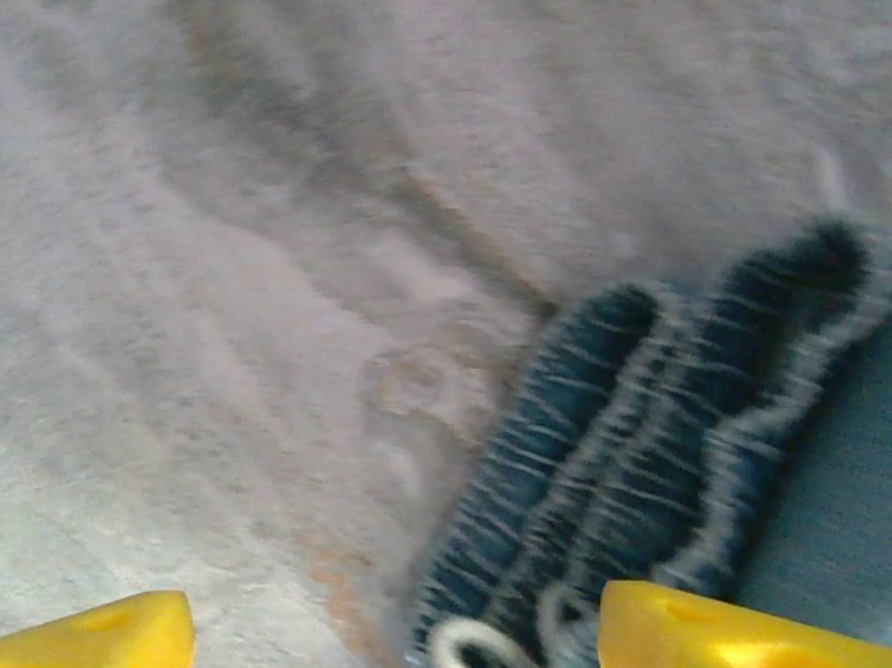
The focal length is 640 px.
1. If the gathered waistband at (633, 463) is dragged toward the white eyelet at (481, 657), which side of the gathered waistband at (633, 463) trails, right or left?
right
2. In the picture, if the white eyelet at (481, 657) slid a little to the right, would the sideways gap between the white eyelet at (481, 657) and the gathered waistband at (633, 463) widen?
no
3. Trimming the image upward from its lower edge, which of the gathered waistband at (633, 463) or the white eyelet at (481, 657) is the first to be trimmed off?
the white eyelet
